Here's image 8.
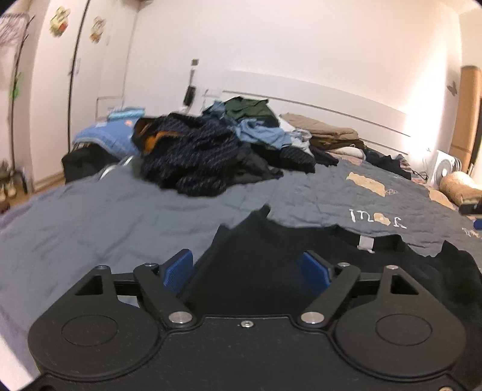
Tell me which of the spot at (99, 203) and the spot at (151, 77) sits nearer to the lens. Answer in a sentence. The spot at (99, 203) and the spot at (151, 77) differ in depth, and the closer of them is the spot at (99, 203).
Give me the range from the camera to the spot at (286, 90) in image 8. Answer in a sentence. In camera coordinates, the spot at (286, 90) in image 8 has a depth of 169cm.
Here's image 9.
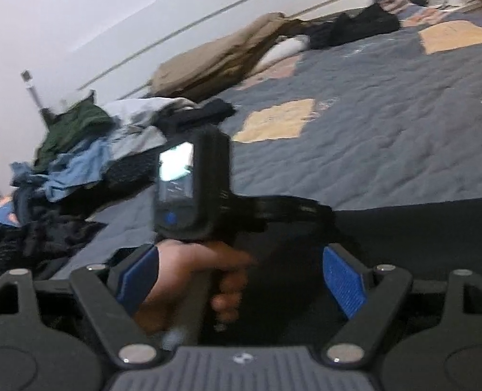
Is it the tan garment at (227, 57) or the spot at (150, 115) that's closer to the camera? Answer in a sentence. Between the tan garment at (227, 57) and the spot at (150, 115), the one more in the foreground is the spot at (150, 115).
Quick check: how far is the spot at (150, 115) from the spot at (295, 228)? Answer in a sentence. From the spot at (150, 115) to the spot at (295, 228) it is 65cm.
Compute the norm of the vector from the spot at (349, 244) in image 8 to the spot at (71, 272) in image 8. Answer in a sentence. The Euclidean distance from the spot at (349, 244) in image 8 to the spot at (71, 272) in image 8 measures 46cm.
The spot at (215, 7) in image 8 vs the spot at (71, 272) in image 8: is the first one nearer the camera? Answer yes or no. no
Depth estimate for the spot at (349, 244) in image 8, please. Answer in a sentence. The spot at (349, 244) in image 8 appears at a camera distance of 38cm.
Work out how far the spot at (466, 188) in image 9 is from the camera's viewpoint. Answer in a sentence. The distance from the camera to the spot at (466, 188) in image 9 is 34cm.
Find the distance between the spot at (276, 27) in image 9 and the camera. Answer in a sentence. Measured from the camera, the spot at (276, 27) in image 9 is 137cm away.
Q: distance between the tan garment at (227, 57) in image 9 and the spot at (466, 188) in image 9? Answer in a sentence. A straight line from the tan garment at (227, 57) in image 9 to the spot at (466, 188) in image 9 would be 117cm long.
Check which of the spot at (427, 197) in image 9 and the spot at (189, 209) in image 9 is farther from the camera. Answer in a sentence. Of the spot at (427, 197) in image 9 and the spot at (189, 209) in image 9, the more distant from the viewpoint is the spot at (427, 197) in image 9.
